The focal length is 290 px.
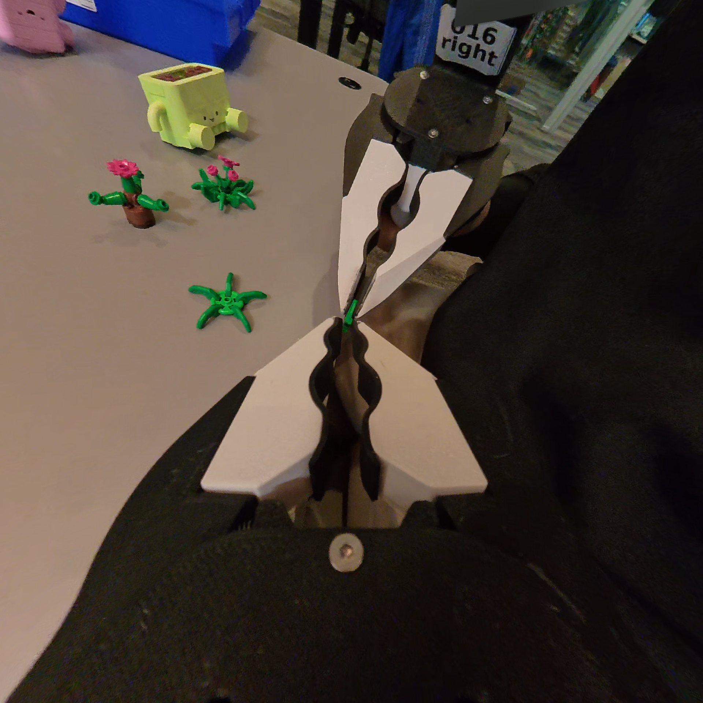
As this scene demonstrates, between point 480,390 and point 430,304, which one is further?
point 430,304

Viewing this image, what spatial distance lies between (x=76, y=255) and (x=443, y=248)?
0.271 metres

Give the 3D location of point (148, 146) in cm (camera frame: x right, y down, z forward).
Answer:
(-16.7, -16.9, 24.3)

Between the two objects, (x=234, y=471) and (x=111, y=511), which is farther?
(x=111, y=511)

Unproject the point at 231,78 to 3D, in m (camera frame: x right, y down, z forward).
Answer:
(-0.138, -0.316, 0.341)

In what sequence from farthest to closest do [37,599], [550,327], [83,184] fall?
[83,184] → [550,327] → [37,599]

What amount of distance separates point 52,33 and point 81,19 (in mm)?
79

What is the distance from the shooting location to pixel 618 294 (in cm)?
15.2

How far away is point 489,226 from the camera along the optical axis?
25.4cm

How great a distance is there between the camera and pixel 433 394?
90mm

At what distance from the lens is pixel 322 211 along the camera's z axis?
0.863 feet

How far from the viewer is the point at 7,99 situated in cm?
22.5

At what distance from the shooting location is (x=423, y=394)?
8.9cm

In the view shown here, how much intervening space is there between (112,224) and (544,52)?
592.2cm

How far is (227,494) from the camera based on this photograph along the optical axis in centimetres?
6.3

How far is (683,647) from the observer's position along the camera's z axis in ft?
0.360

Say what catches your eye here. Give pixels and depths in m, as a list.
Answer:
- pink flower (127, 194): 0.182 m
- blue bin (163, 26): 0.305 m
- flat green leaf rosette (226, 300): 0.186 m
- grey table (76, 342): 0.152 m

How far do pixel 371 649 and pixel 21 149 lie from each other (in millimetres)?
338
